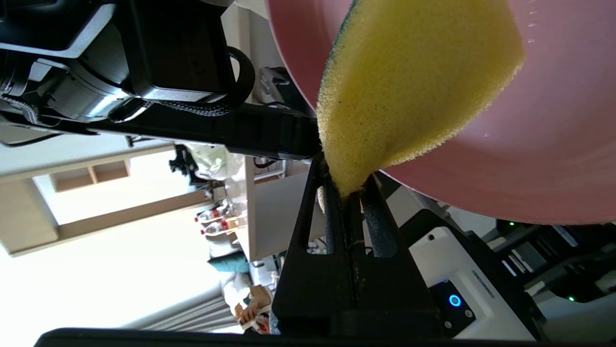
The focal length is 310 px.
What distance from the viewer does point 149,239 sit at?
11.513 ft

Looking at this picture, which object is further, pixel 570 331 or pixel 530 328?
pixel 570 331

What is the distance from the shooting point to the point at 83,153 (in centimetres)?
287.1

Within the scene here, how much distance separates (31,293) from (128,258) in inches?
35.02

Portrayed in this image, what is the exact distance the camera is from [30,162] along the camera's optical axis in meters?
2.70

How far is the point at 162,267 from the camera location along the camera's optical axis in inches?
146.01

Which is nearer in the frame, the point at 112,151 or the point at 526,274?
the point at 526,274

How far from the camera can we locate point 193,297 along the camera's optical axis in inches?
162.06

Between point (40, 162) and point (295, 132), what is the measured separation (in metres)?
3.27

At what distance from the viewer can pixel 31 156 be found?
2688 millimetres

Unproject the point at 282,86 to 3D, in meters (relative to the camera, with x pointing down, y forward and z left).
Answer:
(-0.697, 2.470, 0.208)

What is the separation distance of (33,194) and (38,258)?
66.6cm

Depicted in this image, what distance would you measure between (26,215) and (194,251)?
165.7 centimetres

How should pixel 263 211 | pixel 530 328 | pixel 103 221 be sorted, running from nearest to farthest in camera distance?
pixel 530 328
pixel 263 211
pixel 103 221

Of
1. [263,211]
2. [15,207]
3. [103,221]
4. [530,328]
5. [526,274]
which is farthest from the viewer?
[103,221]

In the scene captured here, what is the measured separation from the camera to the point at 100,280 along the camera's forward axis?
11.160 ft

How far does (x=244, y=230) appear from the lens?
65.67 inches

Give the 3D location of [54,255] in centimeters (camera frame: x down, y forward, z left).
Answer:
(81.6, 309.5, 256.8)

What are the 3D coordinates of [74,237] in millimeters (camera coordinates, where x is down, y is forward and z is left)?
(644, 3138, 2395)

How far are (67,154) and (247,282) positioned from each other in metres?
2.42

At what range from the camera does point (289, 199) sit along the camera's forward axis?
6.654 ft

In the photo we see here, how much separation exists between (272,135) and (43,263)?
3.80m

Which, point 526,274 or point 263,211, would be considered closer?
point 526,274
